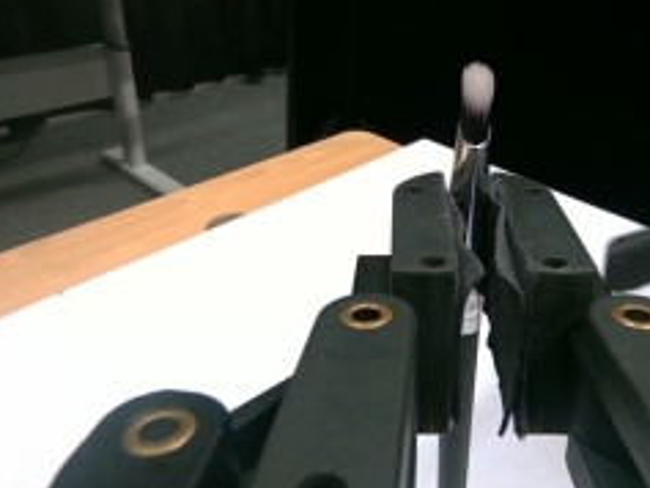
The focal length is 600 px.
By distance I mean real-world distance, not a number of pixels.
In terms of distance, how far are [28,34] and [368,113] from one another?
1.086 m

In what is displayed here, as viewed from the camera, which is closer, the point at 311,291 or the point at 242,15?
the point at 311,291

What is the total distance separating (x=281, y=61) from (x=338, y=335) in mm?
2764

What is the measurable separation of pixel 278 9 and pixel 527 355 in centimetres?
269.7

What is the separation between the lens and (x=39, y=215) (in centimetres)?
175.2

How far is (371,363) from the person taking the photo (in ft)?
0.221

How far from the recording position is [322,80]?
1.507 m

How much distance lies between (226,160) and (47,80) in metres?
0.532

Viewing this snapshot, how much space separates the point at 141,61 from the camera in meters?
2.332

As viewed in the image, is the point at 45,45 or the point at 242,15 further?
the point at 242,15

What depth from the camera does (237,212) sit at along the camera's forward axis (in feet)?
1.777

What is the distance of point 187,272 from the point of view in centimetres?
44.1

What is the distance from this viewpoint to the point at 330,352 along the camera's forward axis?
0.070 m

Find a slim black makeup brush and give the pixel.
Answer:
(462,374)

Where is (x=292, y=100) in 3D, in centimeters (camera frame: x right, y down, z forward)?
(-7.6, -36.0, 152.6)

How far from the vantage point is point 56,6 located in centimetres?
188.8

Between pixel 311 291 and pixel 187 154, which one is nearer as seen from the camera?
pixel 311 291

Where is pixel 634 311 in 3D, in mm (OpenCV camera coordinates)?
(41, 9, 73)
